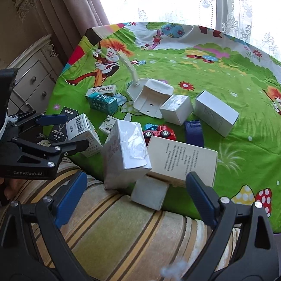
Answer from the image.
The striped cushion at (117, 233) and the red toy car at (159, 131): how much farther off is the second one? ~86mm.
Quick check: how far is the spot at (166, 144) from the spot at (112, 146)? ~70mm.
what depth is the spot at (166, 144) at ~173mm.
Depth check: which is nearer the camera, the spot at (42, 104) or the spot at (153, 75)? The spot at (153, 75).
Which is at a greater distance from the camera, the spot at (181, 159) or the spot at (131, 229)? The spot at (181, 159).
